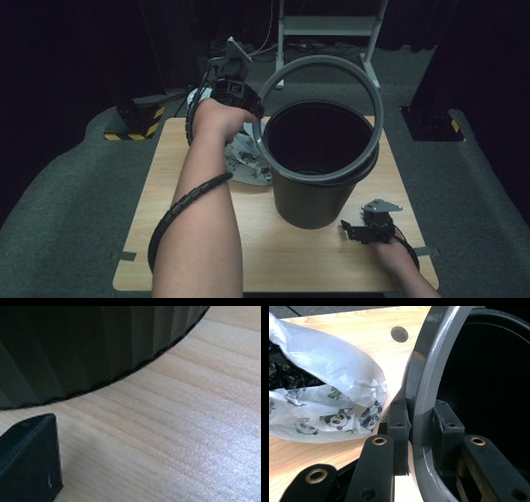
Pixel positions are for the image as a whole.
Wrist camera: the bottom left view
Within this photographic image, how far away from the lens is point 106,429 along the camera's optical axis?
10.9 cm

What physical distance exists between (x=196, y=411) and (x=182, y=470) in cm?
2.2

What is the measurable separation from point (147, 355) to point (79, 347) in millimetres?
31

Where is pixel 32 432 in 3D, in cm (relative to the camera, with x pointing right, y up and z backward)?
(-2.2, -0.7, -7.6)

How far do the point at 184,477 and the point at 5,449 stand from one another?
0.05 meters

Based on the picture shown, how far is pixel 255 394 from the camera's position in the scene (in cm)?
11.3

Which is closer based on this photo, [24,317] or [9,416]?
[24,317]

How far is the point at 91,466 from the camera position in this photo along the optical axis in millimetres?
103

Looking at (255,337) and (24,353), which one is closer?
(24,353)

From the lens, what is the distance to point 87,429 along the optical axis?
4.32 inches

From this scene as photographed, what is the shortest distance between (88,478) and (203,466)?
3.6 centimetres

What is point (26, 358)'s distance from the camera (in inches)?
3.61

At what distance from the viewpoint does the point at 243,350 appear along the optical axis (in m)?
0.12

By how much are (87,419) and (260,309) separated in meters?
0.08

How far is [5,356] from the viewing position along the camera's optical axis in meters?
0.09

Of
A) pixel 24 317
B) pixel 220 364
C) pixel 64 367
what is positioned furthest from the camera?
pixel 220 364

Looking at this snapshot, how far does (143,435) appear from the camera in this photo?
107 millimetres

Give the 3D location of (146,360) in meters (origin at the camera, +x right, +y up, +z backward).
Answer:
(0.006, 0.016, -0.119)

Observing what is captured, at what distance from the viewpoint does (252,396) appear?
11.2cm

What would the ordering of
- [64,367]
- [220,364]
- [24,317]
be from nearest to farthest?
[24,317] → [64,367] → [220,364]

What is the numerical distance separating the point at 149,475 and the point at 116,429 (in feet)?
0.06

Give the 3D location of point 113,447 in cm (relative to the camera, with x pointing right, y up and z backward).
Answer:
(-0.5, -1.4, -10.6)
